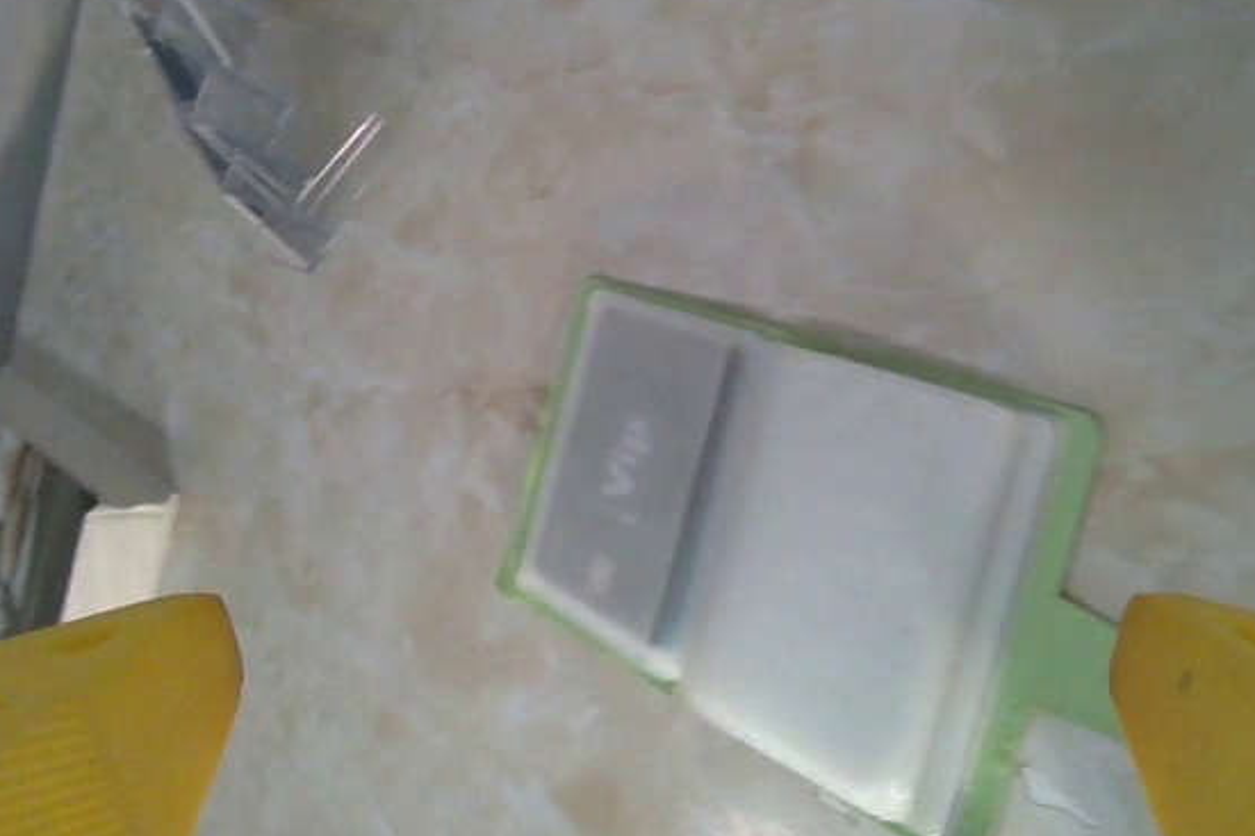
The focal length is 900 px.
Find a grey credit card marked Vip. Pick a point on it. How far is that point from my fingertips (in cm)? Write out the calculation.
Where the fingertips would meet: pixel (678, 642), depth ≈ 9.3 cm
Grey credit card marked Vip: pixel (643, 406), depth ≈ 25.8 cm
Forward = object depth - fingertip depth = 25.8 - 9.3 = 16.5 cm
Right of the fingertips ≈ -0.9 cm
Down from the fingertips ≈ -0.6 cm
Total distance = √(forward² + right² + down²) = √(16.5² + (-0.9)² + (-0.6)²) = 16.5 cm
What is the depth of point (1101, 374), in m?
0.20
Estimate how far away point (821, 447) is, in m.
0.22
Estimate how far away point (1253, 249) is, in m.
0.18
